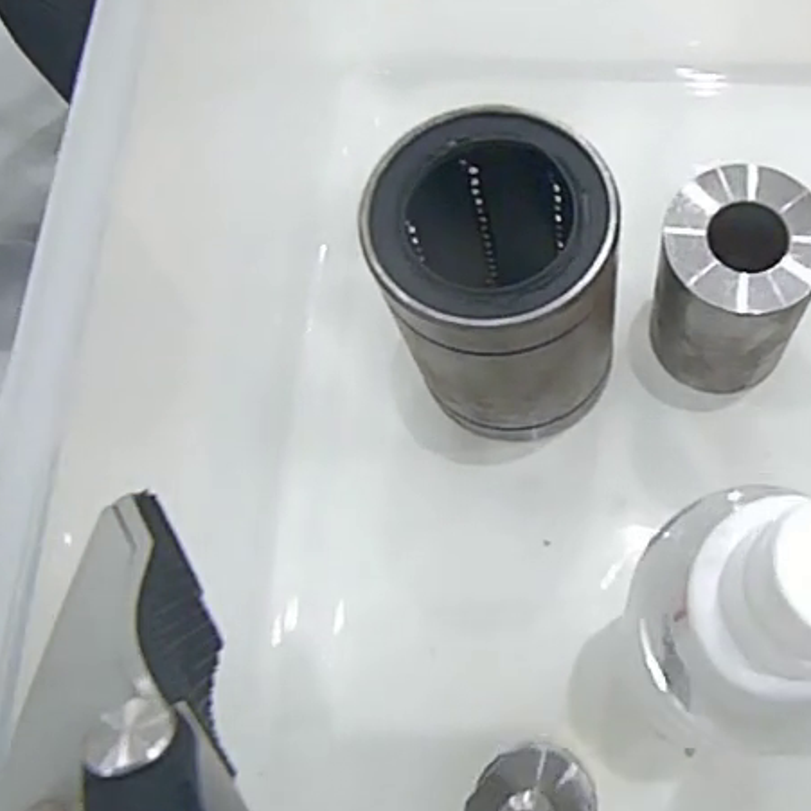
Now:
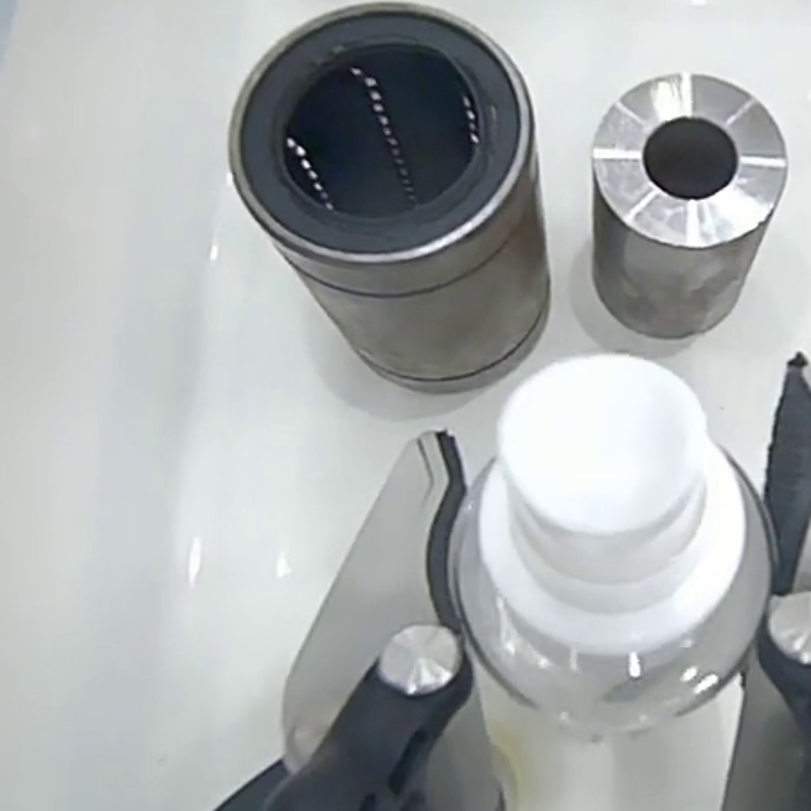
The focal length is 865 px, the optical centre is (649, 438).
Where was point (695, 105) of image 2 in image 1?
[755, 191]
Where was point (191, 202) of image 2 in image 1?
[288, 267]
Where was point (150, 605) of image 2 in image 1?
[249, 632]
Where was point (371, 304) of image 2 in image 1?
[472, 362]
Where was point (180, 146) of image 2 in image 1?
[280, 217]
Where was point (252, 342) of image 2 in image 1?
[342, 395]
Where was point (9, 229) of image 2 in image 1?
[161, 295]
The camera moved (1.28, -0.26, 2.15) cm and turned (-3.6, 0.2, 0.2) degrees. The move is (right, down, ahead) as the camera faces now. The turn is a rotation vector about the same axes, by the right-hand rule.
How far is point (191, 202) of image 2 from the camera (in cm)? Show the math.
Same point in image 1: (288, 267)
Lens distortion: small
Corrected for the turn = (288, 267) rotated by (3.6, -0.2, -0.2) degrees = (278, 211)
Disparity in x = 278 − 191 = 87 px
Pixels from centre = 278 − 649 = -371 px
Depth = (focal length × move right − pixels from centre × move ahead) / disparity = (865 × 1.28 − (-371) × 2.15) / 87 = (1107.2 − (-797.65)) / 87 = 1904.85 / 87 = 21.9 cm
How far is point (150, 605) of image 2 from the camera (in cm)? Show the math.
Same point in image 1: (249, 632)
Lens distortion: small
Corrected for the turn = (249, 632) rotated by (3.6, -0.2, -0.2) degrees = (251, 577)
Disparity in x = 251 − 150 = 101 px
Pixels from centre = 251 − 649 = -398 px
Depth = (focal length × move right − pixels from centre × move ahead) / disparity = (865 × 1.28 − (-398) × 2.15) / 101 = (1107.2 − (-855.7)) / 101 = 1962.9 / 101 = 19.4 cm
